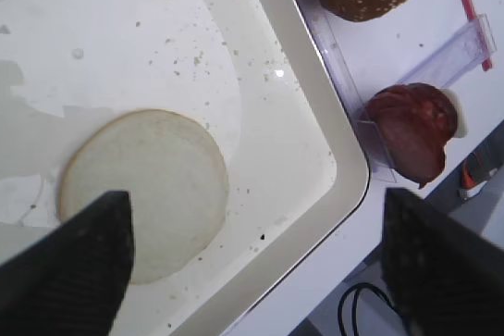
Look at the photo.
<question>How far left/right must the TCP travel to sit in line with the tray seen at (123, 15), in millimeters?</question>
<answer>It's 72 millimeters left.</answer>
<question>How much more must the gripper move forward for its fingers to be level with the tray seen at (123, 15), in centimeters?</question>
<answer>It's 15.2 centimeters.</answer>
